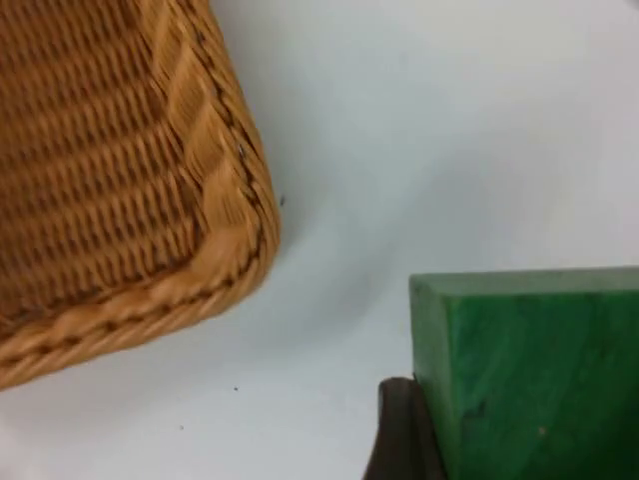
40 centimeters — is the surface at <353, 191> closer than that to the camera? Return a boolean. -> true
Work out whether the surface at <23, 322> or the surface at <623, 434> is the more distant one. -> the surface at <23, 322>
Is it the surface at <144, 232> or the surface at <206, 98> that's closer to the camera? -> the surface at <206, 98>
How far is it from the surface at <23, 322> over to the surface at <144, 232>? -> 6.6 centimeters
